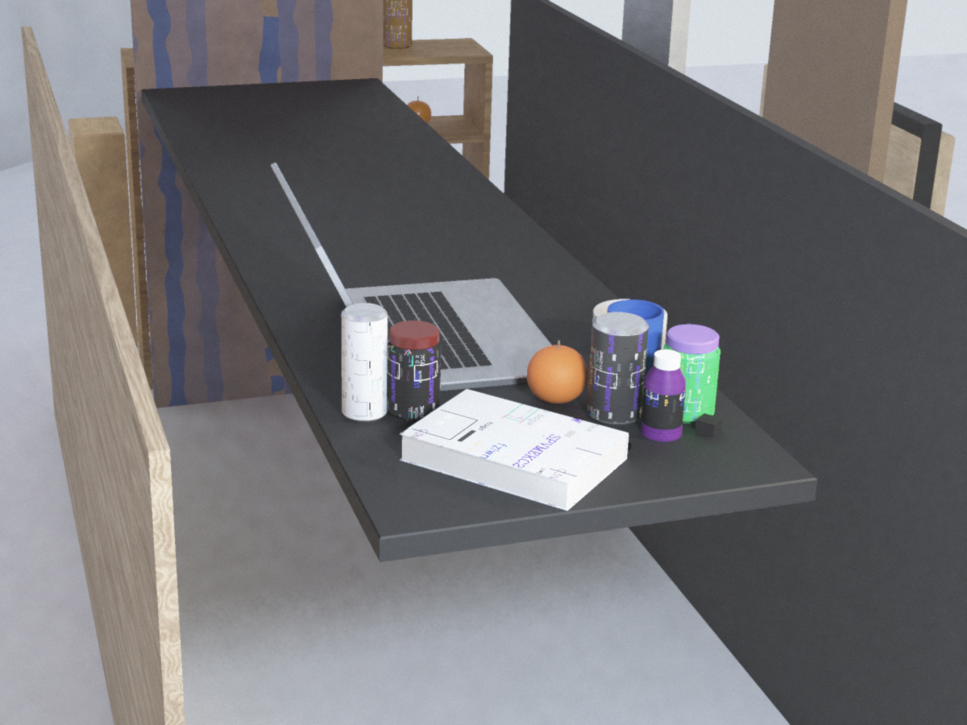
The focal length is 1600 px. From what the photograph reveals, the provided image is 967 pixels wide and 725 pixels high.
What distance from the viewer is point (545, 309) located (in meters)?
2.236

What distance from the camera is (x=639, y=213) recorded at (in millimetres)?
2952

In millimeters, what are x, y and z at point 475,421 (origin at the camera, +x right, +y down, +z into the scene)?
(-9, 68, 1820)

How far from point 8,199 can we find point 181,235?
5.597ft

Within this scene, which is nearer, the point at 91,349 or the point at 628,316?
the point at 628,316

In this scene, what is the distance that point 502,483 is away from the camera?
1.738 m

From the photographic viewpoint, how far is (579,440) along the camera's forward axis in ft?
5.854

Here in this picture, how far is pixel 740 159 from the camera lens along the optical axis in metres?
2.546

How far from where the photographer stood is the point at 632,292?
302.1 cm

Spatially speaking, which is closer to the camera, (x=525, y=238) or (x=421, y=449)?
(x=421, y=449)

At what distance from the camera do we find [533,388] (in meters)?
1.932

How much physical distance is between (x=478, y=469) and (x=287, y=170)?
120.5cm

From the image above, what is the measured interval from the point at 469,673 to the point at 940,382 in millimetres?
1001

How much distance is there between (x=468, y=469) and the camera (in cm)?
175.5

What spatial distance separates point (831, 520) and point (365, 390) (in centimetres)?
86.3

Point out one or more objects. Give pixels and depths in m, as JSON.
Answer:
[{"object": "bottle", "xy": [664, 398], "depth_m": 1.841}]

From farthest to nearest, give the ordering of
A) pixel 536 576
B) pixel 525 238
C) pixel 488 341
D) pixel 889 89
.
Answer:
pixel 889 89
pixel 536 576
pixel 525 238
pixel 488 341

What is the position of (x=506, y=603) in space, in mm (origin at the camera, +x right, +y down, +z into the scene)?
(42, 437, 2889)
